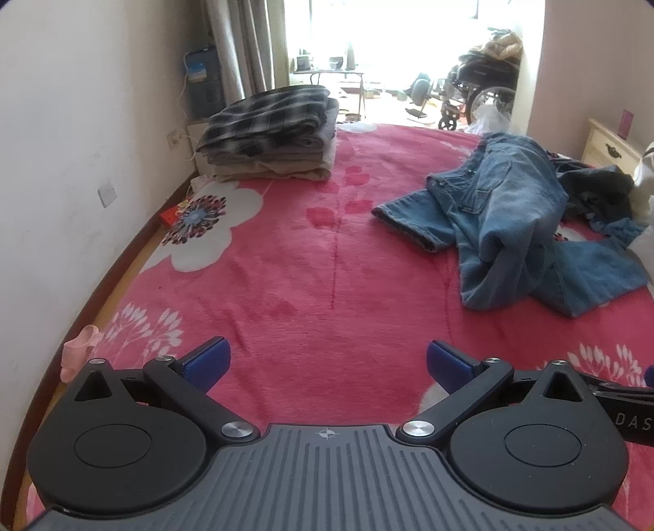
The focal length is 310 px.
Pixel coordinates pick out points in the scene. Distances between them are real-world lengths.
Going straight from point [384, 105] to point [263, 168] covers 93 in.
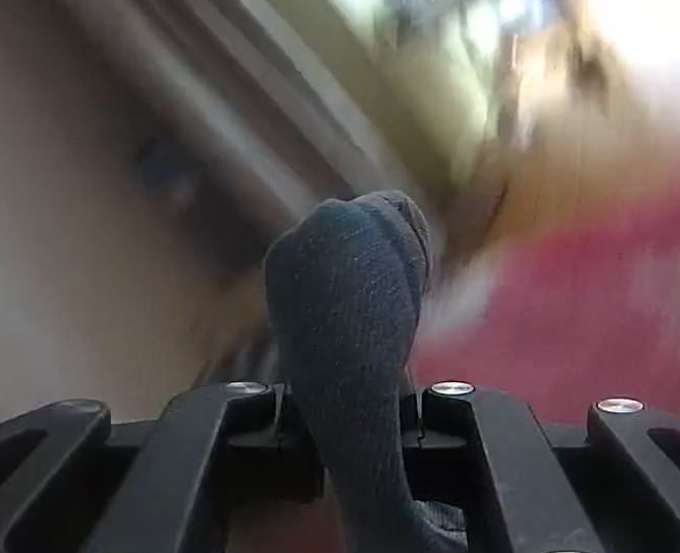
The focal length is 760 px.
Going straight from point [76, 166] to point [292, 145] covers 20 in.
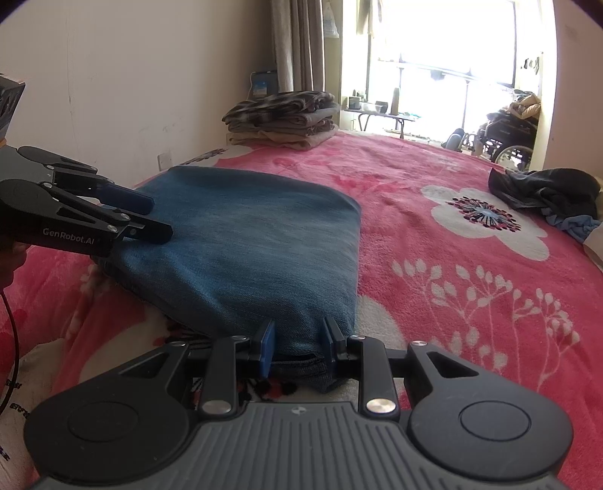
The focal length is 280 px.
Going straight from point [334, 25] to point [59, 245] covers 87 in.
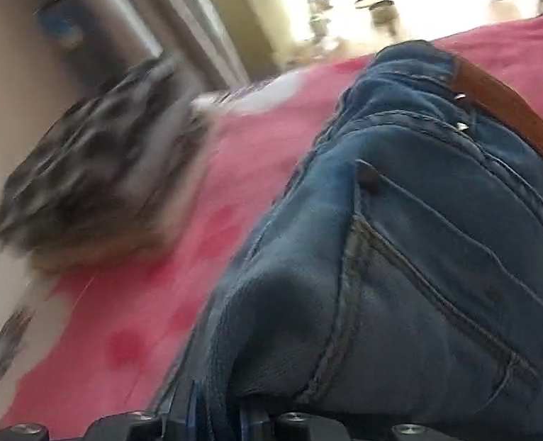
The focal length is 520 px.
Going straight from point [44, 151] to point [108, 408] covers 15 in.
